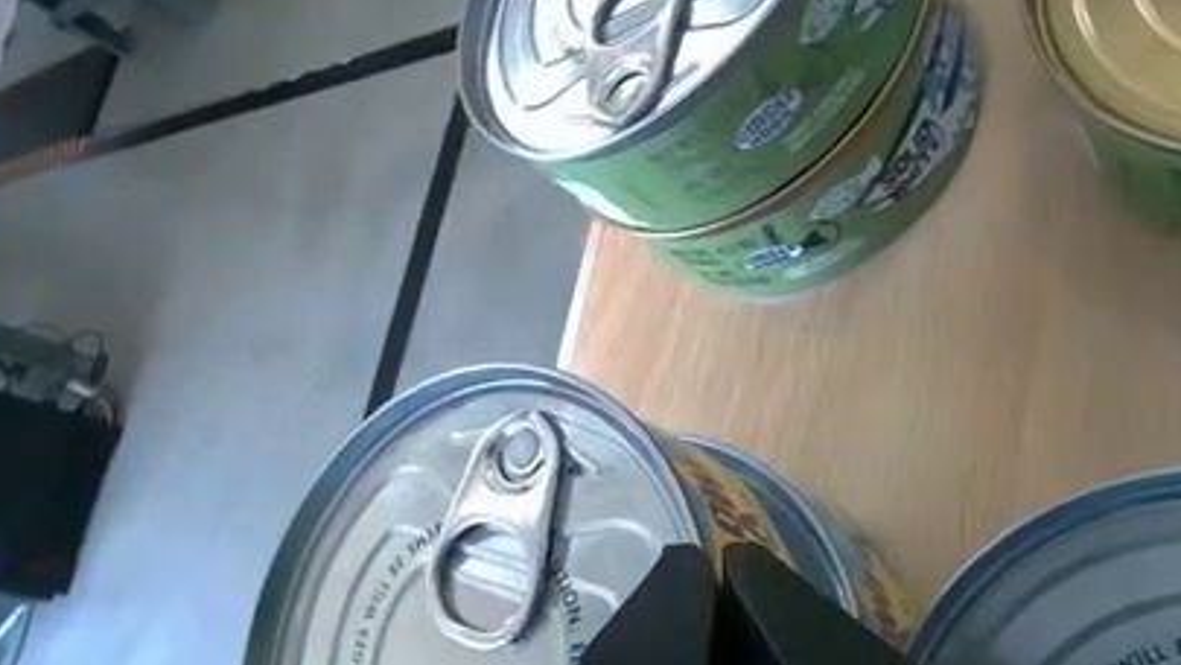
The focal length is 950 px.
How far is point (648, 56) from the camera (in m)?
0.151
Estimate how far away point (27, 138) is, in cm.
371.5
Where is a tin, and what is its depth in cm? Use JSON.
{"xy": [689, 30], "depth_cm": 14.8}
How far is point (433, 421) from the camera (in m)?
0.135
